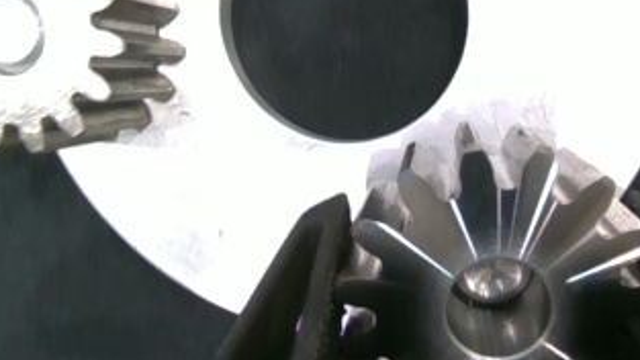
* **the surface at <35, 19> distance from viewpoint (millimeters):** 133
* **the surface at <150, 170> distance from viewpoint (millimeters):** 150
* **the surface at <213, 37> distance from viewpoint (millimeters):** 144
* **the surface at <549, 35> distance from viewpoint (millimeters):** 129
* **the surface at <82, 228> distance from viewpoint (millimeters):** 167
